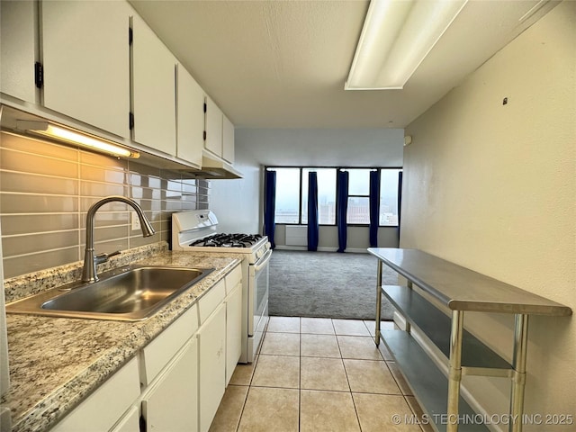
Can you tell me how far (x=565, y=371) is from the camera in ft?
3.21

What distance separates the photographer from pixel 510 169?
4.17ft

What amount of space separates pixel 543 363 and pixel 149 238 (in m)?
2.28

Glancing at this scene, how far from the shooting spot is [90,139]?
3.41ft

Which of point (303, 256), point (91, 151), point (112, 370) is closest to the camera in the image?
point (112, 370)

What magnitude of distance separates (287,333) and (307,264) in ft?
9.90

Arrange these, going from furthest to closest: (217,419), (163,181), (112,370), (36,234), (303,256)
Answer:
(303,256), (163,181), (217,419), (36,234), (112,370)

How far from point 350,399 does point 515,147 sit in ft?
5.89

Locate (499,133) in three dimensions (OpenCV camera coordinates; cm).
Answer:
(116, -45, 135)

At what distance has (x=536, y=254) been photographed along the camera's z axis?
110 cm

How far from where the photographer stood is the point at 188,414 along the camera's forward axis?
3.43ft

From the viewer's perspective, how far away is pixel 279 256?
6285mm

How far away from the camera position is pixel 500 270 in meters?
1.31

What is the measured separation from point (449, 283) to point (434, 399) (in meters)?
0.73

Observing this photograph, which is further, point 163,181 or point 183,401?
point 163,181

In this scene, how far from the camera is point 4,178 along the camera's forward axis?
0.88 meters

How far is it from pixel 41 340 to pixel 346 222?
6.70m

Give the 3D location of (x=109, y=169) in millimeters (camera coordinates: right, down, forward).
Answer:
(-993, -258, 1377)

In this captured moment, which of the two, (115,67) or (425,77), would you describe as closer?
(115,67)

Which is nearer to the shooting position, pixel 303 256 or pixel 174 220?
pixel 174 220

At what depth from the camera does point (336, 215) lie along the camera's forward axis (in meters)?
7.08

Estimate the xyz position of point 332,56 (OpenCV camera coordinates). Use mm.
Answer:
(255, -913, 1416)

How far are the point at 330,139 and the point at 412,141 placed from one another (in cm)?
166
